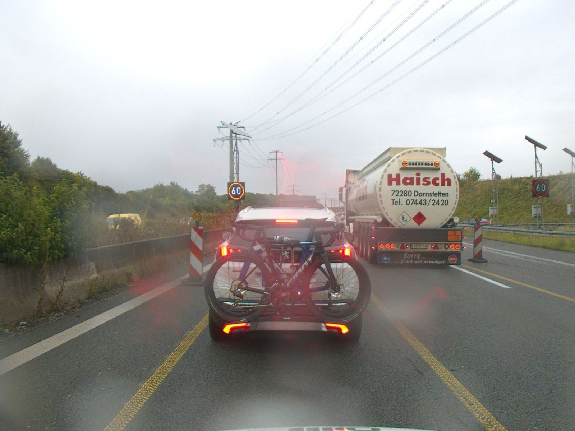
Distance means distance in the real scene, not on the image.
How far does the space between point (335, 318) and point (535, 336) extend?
321 centimetres

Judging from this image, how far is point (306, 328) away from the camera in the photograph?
5.67 m

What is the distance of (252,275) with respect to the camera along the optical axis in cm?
613

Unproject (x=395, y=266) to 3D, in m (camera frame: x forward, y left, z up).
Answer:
(16.70, -3.14, -1.41)

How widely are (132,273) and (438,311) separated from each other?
6.62 m

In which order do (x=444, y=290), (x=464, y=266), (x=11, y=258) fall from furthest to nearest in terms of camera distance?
(x=464, y=266), (x=444, y=290), (x=11, y=258)

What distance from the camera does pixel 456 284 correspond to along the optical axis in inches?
496

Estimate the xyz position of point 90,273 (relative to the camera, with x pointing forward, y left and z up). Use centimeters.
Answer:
(1072, 360, -101)

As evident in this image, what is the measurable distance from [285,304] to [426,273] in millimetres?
10079

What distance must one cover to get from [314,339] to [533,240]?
94.0 ft

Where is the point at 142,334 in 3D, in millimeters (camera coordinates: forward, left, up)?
(7381, 1823, -1427)

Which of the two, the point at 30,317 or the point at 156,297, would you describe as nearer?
the point at 30,317

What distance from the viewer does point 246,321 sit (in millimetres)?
5615

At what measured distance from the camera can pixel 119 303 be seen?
9.80 metres

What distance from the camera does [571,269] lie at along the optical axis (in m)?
16.2

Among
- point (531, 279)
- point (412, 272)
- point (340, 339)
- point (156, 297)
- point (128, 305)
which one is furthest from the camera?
point (412, 272)

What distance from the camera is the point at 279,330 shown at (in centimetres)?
561

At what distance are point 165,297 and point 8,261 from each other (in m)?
3.18

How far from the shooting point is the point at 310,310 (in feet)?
18.6

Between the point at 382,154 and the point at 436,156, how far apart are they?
271 centimetres

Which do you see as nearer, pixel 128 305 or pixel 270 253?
pixel 270 253

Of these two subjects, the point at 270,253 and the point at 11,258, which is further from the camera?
the point at 11,258

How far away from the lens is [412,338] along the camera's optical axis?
7135mm
